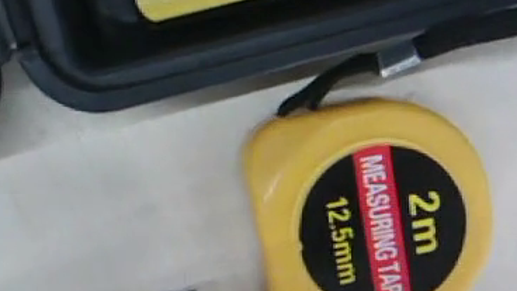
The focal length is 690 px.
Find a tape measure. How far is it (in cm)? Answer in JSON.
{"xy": [371, 201], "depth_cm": 16.2}
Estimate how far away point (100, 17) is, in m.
0.14
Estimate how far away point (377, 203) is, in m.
0.16
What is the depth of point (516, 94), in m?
0.18
